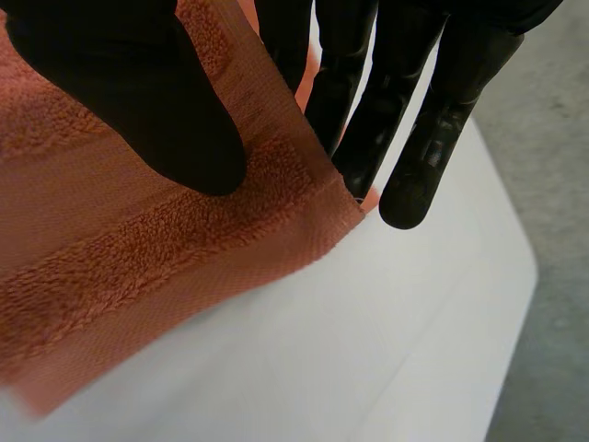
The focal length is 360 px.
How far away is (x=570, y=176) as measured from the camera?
0.53m

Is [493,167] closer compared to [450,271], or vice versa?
[450,271]

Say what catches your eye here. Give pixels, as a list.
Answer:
- towel (120, 239)

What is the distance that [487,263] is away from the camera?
1.490 ft

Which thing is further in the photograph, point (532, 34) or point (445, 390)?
point (532, 34)

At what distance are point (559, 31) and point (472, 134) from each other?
6.50 inches

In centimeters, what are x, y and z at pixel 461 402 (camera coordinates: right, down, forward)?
(16.0, 17.4, 33.8)

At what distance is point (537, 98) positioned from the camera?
0.53 m

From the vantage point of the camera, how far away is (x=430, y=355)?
320 millimetres

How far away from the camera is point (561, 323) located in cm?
60.9

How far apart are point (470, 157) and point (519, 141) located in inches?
3.86

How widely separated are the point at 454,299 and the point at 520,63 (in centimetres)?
38.4

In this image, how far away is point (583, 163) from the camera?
0.52 meters

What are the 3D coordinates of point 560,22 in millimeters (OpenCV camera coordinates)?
(362, -263, 484)

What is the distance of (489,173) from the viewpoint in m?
0.56

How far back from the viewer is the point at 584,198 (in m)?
0.53

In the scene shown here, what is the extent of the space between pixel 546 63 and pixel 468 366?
434mm
